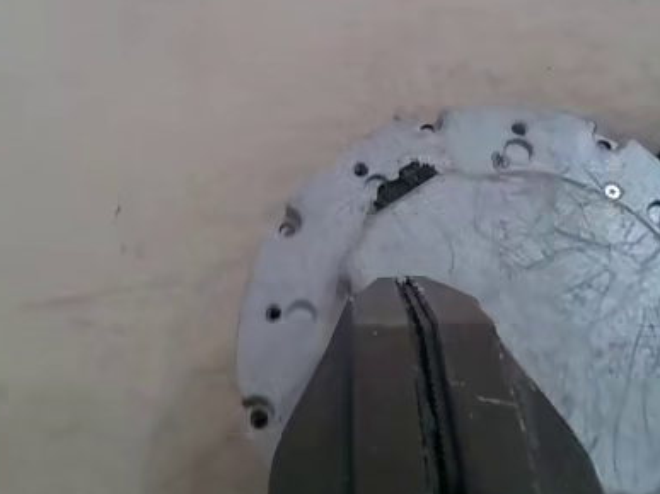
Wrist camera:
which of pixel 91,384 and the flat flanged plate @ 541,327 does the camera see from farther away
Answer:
pixel 91,384
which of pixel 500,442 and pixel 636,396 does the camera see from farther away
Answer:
pixel 636,396
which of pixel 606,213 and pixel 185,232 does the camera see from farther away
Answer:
pixel 185,232
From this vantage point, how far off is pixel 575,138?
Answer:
approximately 13 centimetres
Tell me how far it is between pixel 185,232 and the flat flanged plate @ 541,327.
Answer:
approximately 11 centimetres
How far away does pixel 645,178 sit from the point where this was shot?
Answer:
approximately 13 centimetres
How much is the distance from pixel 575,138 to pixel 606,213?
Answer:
approximately 2 centimetres
